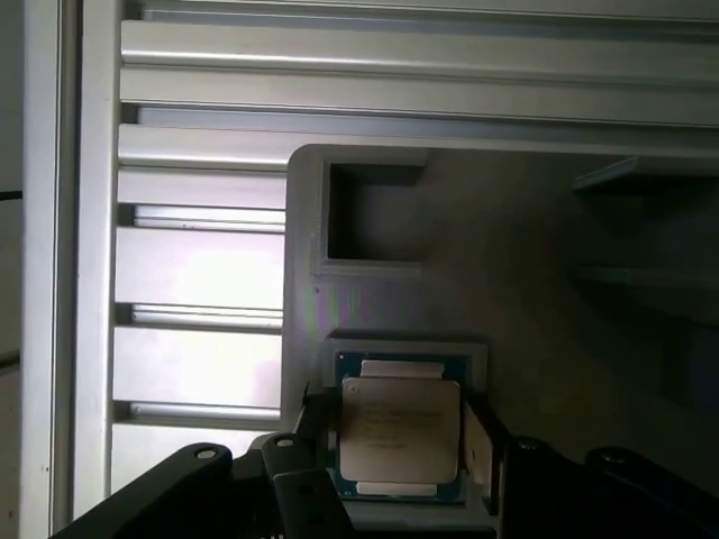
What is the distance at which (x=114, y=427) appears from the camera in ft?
0.584

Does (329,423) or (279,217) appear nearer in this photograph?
(329,423)

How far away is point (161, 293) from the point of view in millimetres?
175

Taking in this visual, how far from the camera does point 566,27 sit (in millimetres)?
170

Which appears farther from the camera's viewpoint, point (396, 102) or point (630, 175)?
point (396, 102)

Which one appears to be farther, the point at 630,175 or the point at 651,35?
the point at 651,35

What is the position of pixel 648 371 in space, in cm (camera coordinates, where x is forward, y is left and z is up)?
(16.8, -11.0, -3.7)

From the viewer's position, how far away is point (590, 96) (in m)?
0.170

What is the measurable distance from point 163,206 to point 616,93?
182 mm

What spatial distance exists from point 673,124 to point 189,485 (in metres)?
0.203

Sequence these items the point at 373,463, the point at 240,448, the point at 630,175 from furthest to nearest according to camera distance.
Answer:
the point at 240,448 → the point at 373,463 → the point at 630,175

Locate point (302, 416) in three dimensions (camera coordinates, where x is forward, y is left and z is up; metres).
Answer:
(0.139, 0.018, -0.044)

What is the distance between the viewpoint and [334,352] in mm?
162

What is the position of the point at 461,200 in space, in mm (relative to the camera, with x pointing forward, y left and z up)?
(165, -37, 28)

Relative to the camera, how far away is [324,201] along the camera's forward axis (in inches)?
5.06

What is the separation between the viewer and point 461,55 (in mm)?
170

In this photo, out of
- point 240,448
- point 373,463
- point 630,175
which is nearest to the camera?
point 630,175

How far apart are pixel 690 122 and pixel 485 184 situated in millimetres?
85

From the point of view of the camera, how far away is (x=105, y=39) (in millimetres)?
170

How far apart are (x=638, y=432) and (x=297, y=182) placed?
16.2 centimetres

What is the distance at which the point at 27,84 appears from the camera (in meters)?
0.170

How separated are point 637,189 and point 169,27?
0.183m

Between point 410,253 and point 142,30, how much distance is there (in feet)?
0.441
